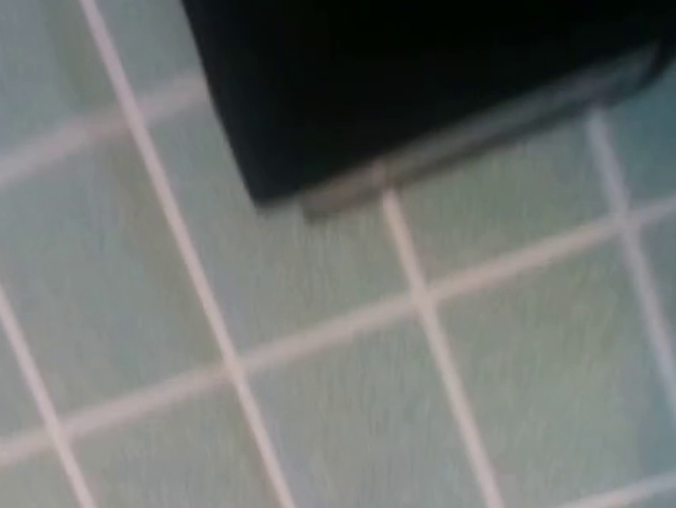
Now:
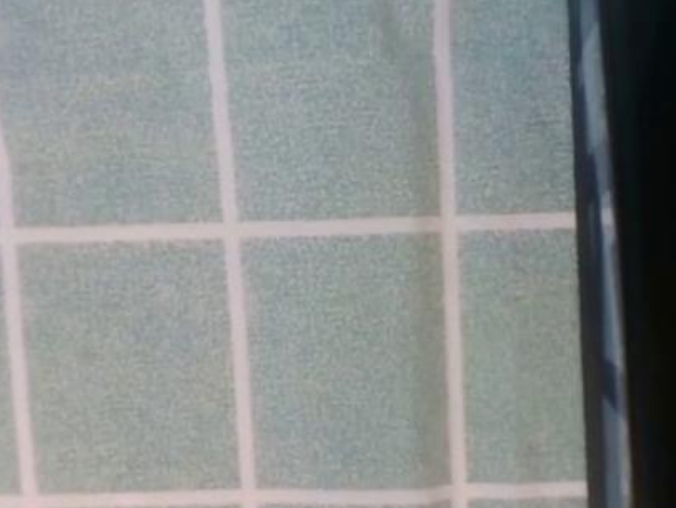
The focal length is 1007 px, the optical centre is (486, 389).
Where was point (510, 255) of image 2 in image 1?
out of view
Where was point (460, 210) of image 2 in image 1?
out of view
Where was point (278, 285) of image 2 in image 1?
out of view
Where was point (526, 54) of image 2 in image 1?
out of view
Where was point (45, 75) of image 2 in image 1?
out of view
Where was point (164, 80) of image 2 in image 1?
out of view
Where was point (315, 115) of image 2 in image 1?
out of view
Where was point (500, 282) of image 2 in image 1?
out of view
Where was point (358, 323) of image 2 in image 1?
out of view
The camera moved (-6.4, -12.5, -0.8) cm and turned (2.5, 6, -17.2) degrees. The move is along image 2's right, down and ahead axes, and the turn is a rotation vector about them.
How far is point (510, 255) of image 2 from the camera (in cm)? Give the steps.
Same point in image 1: out of view, so can't triangulate
Depth ≈ 20.7 cm
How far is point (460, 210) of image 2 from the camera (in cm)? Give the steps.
Same point in image 1: out of view, so can't triangulate
Depth ≈ 20.6 cm
